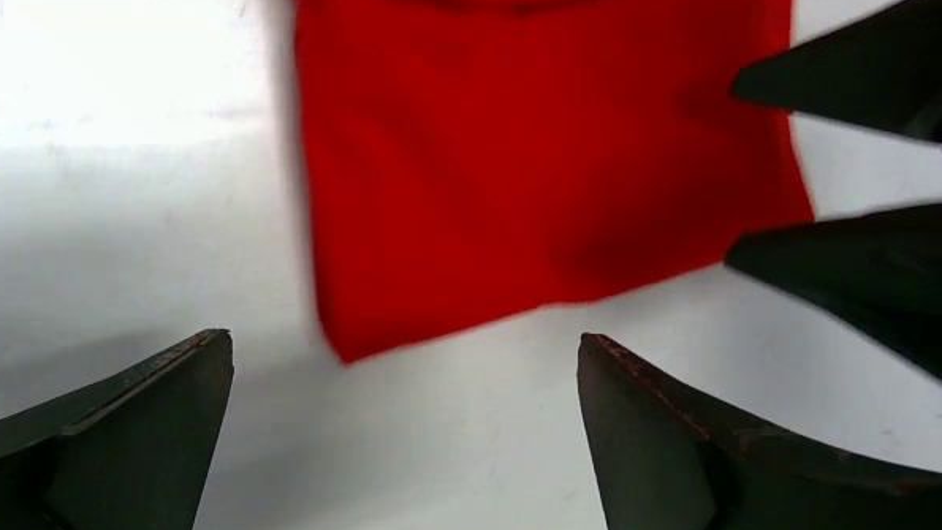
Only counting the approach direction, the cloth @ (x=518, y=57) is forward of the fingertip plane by 5.1 inches.
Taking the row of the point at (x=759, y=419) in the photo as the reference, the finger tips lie above it.
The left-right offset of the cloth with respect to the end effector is 1.6 inches right.
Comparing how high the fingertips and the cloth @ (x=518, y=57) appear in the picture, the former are lower.
